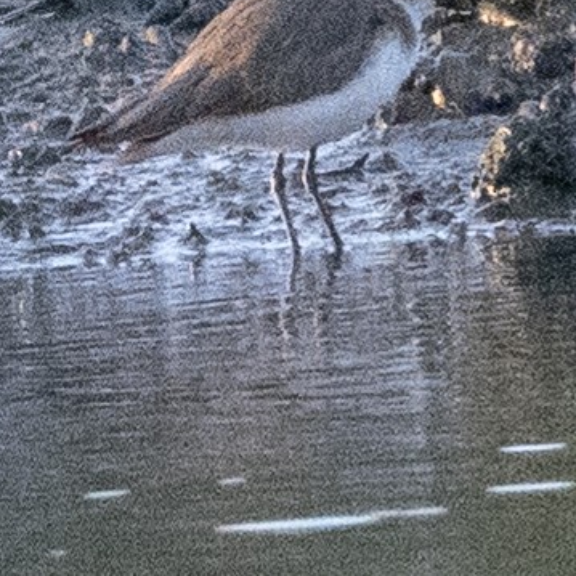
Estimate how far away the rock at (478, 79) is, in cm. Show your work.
Opposite edges: (423, 72), (521, 100)
Actual size ≈ 42.9 cm
Size in the image = √((521 - 423)² + (100 - 72)²) = 102 px
Focal length ≈ 2530 px
Depth = focal length × actual size / size in the image = 2530 × 42.9 / 102 = 1064.1 cm
